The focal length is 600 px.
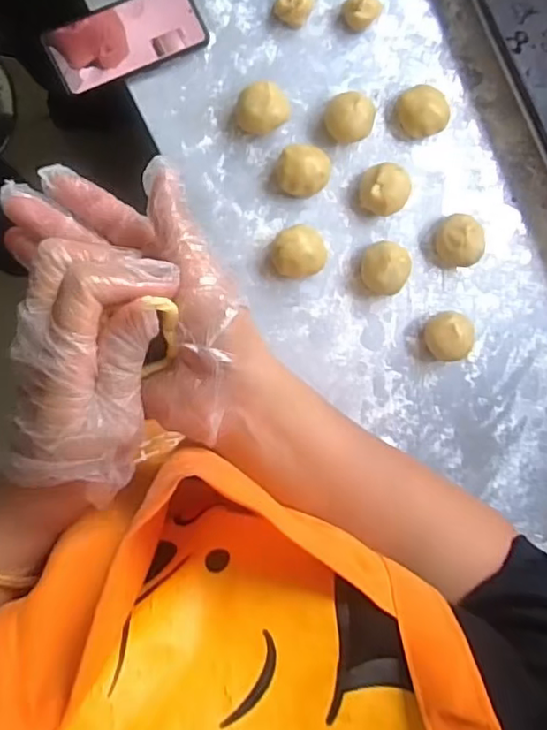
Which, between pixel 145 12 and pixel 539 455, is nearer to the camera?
pixel 145 12

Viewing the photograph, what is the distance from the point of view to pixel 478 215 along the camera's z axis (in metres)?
0.679

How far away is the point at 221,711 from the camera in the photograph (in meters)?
0.261

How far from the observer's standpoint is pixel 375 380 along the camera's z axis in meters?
0.697

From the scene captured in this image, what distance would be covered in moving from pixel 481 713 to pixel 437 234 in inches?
21.02

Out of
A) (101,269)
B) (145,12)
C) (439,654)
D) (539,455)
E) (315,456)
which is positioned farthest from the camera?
(539,455)

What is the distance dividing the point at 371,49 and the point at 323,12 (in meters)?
0.069

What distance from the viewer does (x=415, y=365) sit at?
0.703 meters

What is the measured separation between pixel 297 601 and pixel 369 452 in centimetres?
11.3

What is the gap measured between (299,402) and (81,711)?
165mm

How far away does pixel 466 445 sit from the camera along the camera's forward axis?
2.372ft

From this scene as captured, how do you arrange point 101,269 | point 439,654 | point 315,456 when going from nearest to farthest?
point 439,654 → point 101,269 → point 315,456

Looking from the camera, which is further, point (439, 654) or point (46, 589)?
point (46, 589)

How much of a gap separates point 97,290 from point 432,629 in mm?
206

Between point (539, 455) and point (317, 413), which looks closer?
point (317, 413)

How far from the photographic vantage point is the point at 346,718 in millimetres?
253

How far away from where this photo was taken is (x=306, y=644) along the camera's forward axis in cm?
27.0

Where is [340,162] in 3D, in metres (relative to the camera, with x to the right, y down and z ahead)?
(0.077, -0.236, 0.656)

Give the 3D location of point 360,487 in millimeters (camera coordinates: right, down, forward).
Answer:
(50, 65, 361)

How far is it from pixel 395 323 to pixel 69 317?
46.8cm

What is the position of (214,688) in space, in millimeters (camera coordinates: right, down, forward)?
(-23, 123, 266)

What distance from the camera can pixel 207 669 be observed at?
270 millimetres

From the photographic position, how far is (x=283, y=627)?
0.906 ft
